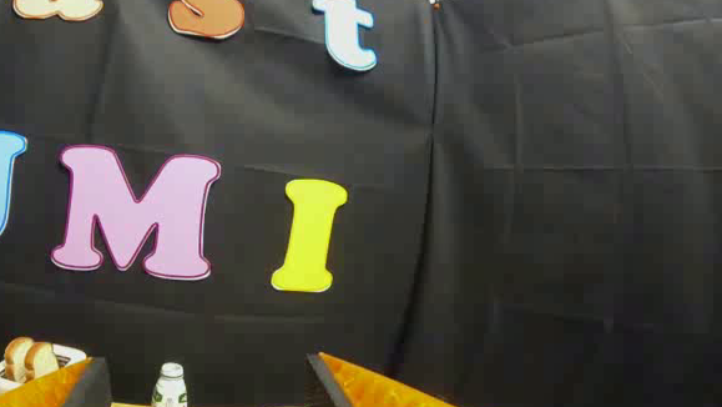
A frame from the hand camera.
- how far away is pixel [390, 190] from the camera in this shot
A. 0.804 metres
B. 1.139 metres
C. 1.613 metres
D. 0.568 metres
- B
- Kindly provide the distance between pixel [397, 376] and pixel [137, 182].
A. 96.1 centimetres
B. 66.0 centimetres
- A
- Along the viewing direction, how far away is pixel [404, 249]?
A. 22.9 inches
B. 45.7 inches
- B
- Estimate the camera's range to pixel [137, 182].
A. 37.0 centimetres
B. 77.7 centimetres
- B
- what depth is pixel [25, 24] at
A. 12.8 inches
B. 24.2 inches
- B
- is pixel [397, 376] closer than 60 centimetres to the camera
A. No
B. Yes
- A
